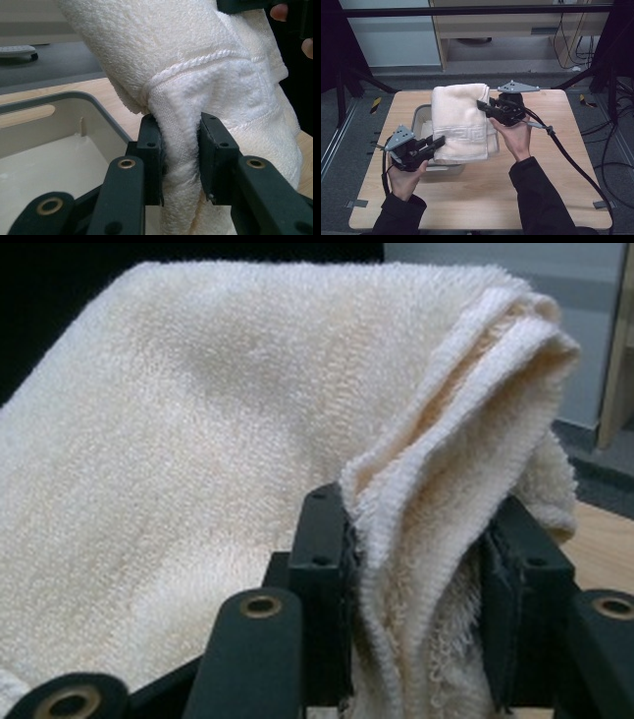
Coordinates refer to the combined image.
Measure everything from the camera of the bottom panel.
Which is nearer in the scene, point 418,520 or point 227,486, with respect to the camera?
point 418,520

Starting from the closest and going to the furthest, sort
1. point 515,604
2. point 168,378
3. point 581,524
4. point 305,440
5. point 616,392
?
point 515,604, point 305,440, point 168,378, point 581,524, point 616,392

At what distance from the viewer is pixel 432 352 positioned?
89 millimetres

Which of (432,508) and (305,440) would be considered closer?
(432,508)

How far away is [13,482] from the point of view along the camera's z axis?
141mm

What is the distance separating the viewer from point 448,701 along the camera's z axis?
3.25 inches

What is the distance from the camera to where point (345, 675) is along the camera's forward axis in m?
0.078

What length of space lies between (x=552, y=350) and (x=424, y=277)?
0.028m

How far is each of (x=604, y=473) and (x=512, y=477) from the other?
1.504m

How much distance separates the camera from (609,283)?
1.171 meters

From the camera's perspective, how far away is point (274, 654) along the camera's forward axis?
0.199 feet

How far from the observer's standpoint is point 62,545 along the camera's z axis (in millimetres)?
129

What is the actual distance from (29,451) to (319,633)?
106 millimetres

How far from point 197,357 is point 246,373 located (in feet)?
0.056

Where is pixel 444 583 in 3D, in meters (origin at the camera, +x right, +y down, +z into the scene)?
(0.021, 0.017, 0.081)

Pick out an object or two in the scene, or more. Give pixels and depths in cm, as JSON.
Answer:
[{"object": "layered hem", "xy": [418, 565], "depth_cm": 8.4}]

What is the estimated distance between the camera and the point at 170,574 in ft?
0.413

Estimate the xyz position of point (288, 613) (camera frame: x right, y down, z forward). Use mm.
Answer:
(-4, 18, 68)
